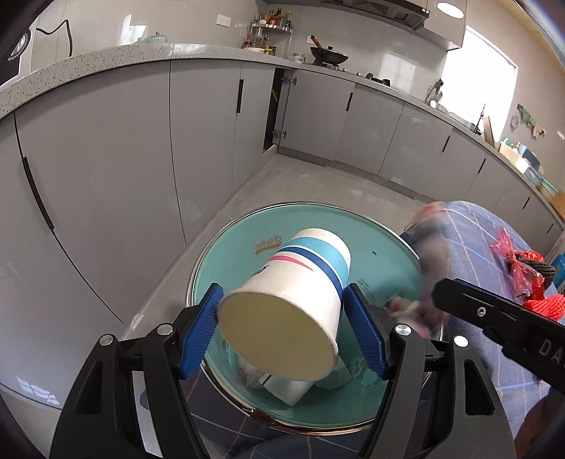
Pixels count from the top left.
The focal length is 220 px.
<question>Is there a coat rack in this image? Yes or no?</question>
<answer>No.</answer>
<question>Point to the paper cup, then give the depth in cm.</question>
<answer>292,300, 8.0cm</answer>
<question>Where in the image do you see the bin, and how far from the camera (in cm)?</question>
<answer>226,254, 19.9cm</answer>
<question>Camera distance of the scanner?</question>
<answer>No scanner in this image.</answer>
